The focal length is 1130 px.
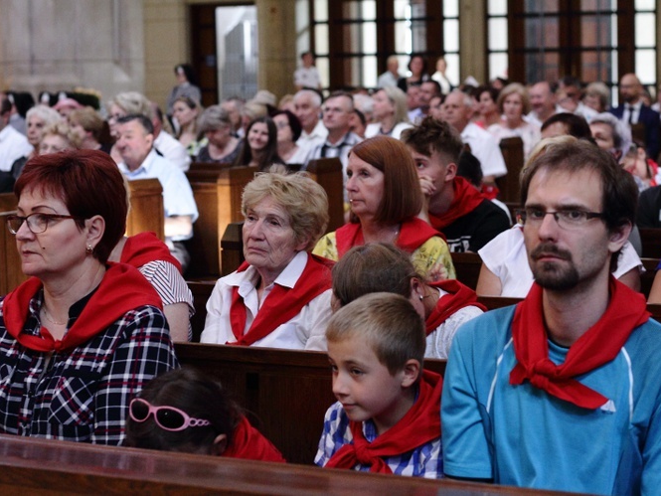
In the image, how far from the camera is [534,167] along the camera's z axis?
2.28 metres

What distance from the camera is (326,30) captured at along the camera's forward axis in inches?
702

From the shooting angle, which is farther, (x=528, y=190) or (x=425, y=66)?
(x=425, y=66)

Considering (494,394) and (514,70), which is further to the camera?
(514,70)

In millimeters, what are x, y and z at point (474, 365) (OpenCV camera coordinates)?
(289, 235, 2261)

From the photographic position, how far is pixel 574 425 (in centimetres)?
215

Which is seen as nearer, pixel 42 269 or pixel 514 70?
pixel 42 269

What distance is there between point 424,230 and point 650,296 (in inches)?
31.5

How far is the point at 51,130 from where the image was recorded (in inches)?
291

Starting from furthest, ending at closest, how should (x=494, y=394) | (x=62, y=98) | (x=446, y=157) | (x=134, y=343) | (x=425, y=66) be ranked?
(x=425, y=66) → (x=62, y=98) → (x=446, y=157) → (x=134, y=343) → (x=494, y=394)

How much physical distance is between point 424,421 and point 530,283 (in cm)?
178

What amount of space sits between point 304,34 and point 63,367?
50.9ft

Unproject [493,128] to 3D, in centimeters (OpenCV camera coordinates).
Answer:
(149, -109, 1034)

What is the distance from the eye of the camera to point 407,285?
113 inches

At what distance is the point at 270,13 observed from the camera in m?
17.1

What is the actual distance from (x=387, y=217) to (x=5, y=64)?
37.7 feet

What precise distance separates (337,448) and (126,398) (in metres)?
0.50

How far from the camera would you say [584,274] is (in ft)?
7.05

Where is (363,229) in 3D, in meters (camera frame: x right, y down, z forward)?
(0.12, -0.07, 4.07)

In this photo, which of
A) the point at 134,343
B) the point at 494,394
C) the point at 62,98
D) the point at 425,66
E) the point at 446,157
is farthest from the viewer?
the point at 425,66

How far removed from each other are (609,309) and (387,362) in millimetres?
503

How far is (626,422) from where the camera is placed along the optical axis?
84.1 inches

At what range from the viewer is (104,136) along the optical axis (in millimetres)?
11081
